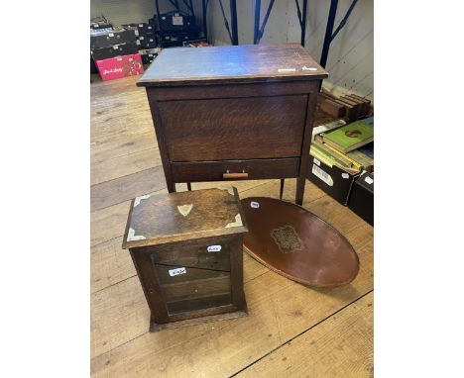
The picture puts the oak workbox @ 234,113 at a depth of 98 centimetres.
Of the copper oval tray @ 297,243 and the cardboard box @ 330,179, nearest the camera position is the copper oval tray.
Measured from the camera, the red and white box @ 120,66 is 265 centimetres away.
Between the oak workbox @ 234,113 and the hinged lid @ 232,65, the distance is 13 centimetres.
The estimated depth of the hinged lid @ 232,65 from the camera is 99 centimetres.
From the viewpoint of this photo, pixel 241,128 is 101 centimetres away.
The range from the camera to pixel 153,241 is 79 centimetres.
